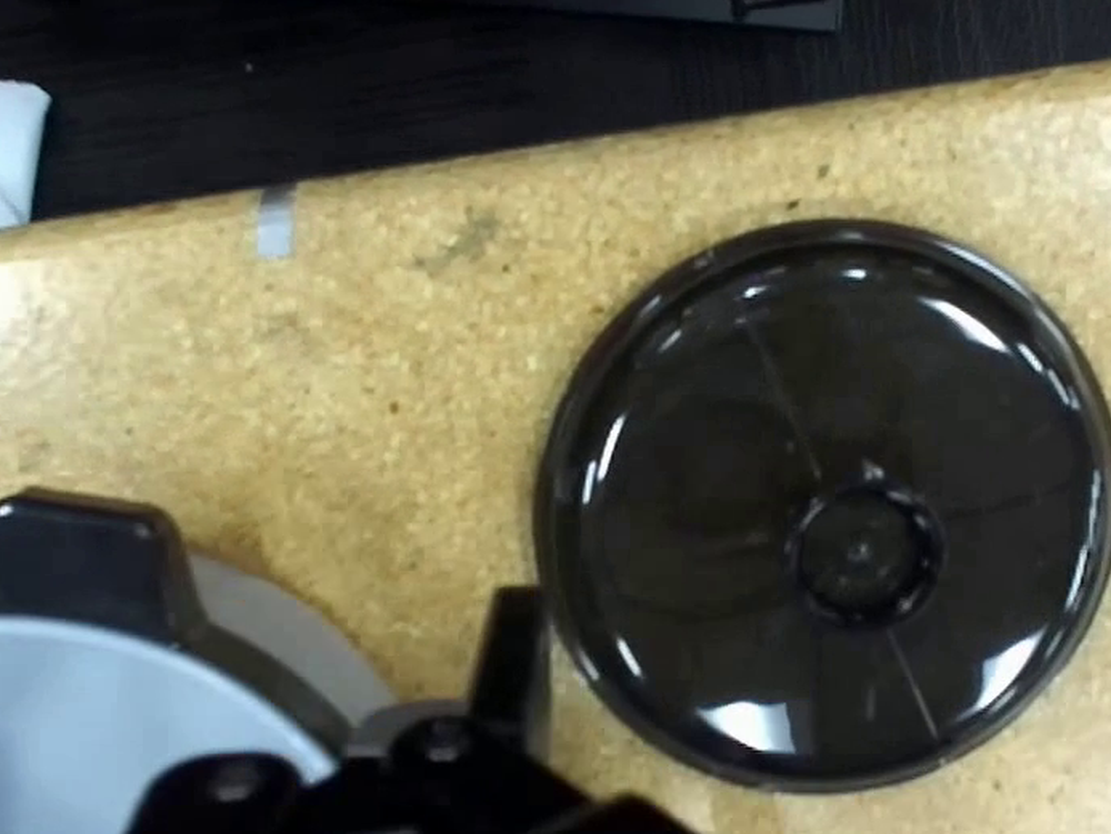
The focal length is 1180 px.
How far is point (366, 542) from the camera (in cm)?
25.0
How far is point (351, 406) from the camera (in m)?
0.243
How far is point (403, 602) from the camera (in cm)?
25.4
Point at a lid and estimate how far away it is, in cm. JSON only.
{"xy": [828, 506], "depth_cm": 24.4}
